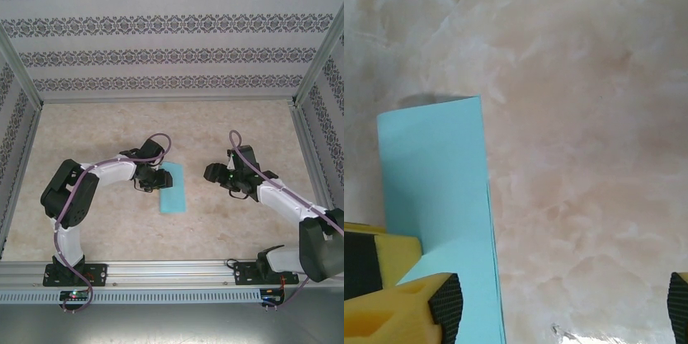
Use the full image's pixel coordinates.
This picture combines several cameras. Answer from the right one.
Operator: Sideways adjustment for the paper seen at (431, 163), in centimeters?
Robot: left by 10 cm
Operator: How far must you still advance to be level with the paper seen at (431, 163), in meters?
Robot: 0.16 m
